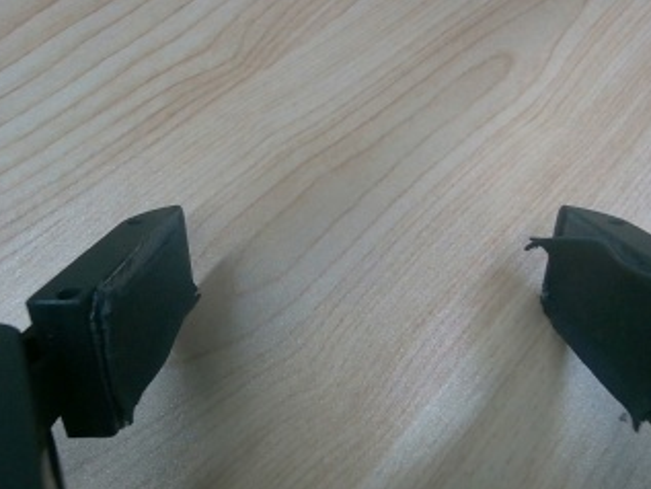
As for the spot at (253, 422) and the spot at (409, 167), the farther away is the spot at (409, 167).
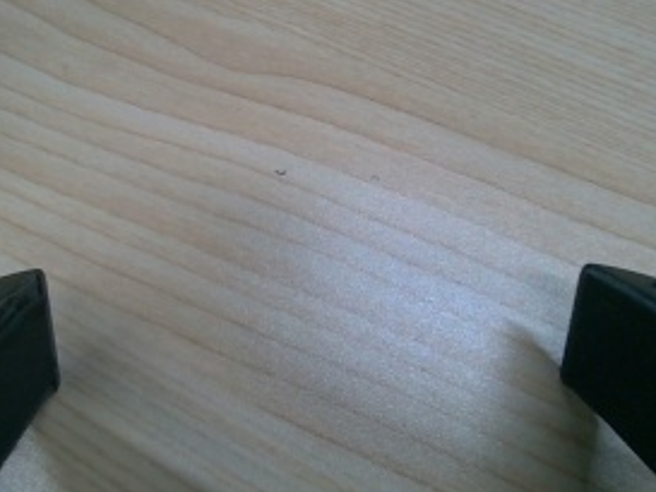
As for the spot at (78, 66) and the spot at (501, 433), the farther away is the spot at (78, 66).
